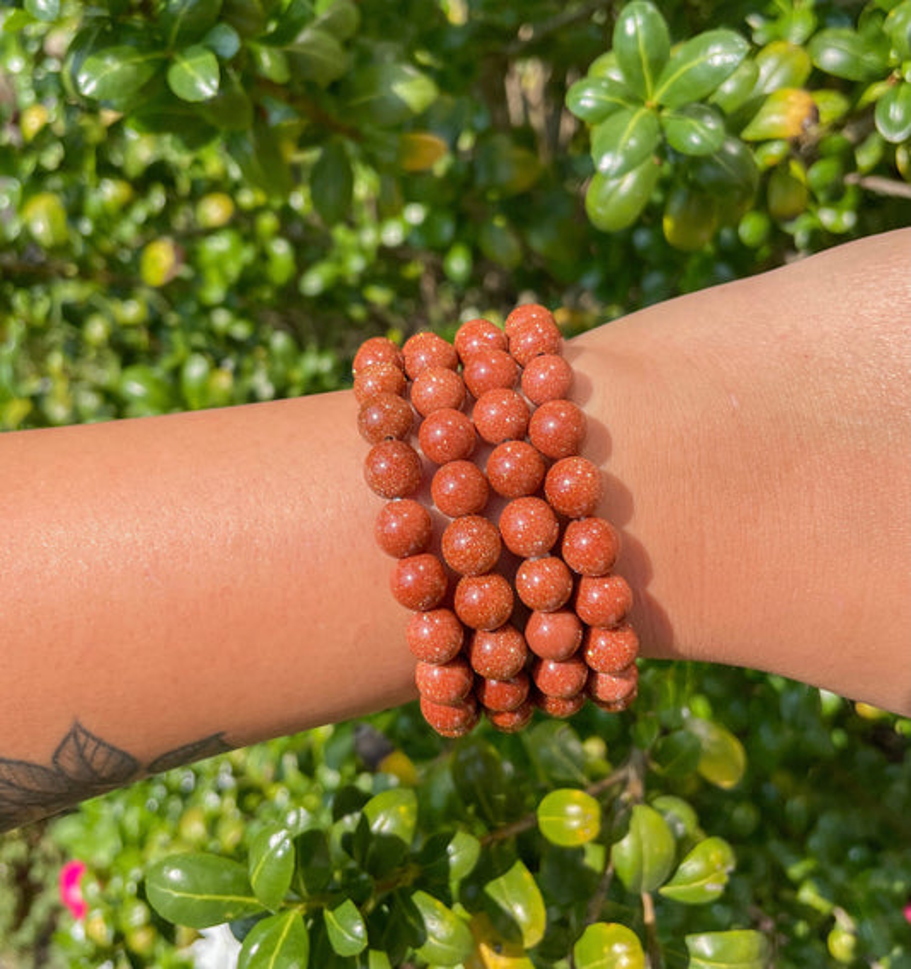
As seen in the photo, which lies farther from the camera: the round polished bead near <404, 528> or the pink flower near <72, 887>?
pink flower
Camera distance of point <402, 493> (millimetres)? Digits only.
222
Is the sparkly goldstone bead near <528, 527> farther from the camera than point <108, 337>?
no
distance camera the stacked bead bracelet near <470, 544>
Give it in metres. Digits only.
0.218
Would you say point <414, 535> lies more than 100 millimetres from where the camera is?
yes
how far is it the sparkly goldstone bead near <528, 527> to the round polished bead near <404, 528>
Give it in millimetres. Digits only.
22
